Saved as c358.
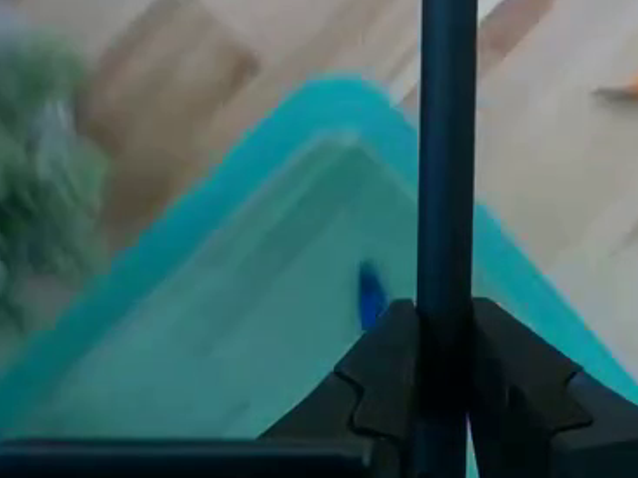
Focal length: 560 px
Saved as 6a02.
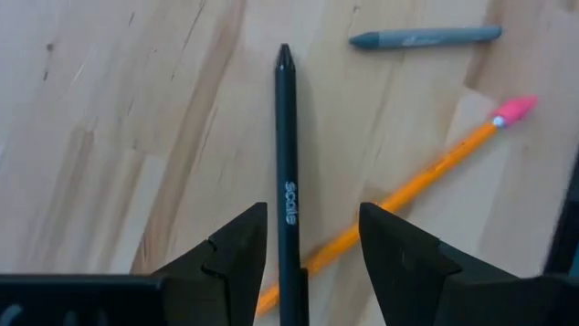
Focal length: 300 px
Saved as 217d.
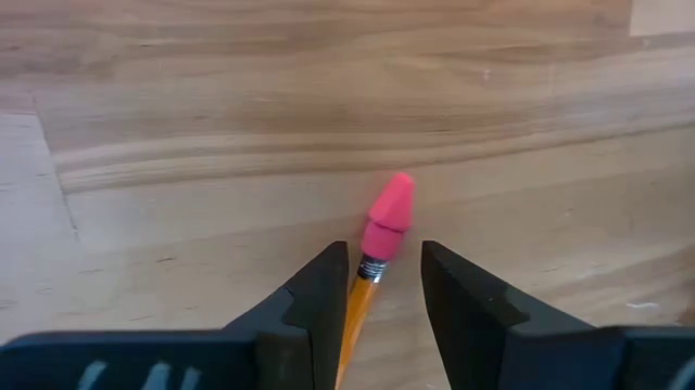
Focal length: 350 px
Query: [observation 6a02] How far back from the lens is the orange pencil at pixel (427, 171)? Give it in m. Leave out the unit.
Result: 0.158
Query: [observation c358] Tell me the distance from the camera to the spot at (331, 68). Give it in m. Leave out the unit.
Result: 0.214
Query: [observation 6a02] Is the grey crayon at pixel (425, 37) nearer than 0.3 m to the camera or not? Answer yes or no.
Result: Yes.
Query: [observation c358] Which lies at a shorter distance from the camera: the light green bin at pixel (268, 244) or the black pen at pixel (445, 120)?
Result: black pen
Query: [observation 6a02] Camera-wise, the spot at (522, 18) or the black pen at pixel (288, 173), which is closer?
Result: black pen at pixel (288, 173)
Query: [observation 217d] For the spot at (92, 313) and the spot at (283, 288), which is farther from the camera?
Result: spot at (92, 313)
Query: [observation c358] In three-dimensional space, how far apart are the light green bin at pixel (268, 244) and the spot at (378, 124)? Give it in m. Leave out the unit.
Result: 0.063
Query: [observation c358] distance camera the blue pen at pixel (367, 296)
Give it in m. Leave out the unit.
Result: 0.225
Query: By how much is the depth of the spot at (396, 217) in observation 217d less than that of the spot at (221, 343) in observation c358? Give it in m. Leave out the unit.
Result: 0.121
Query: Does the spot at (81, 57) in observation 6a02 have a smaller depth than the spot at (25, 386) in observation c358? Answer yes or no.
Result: Yes.
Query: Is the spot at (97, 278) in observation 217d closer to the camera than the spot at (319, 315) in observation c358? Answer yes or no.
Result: Yes.
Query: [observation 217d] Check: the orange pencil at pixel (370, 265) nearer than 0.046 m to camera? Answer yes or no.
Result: No.
